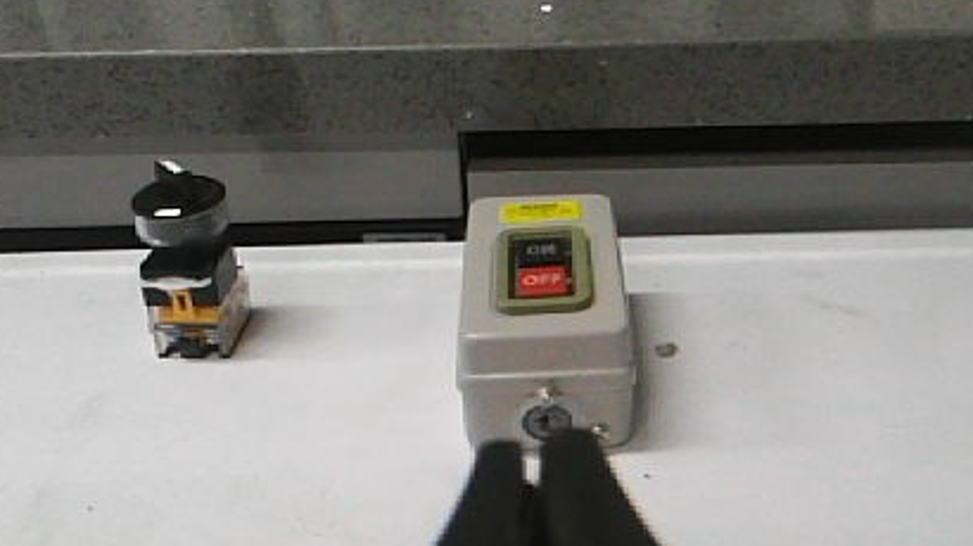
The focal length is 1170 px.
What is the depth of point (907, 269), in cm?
50.9
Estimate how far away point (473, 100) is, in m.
0.51
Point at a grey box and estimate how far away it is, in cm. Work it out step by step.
Pixel: (547, 316)
Opposite edges: (459, 325), (632, 319)
Span in pixels = √((632 - 459)² + (325 - 319)²) = 173 px
Real span ≈ 5.8 cm
Depth = focal length · real span / span in pixels = 1170 · 5.8 / 173 = 39.2 cm
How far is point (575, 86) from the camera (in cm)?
50.1
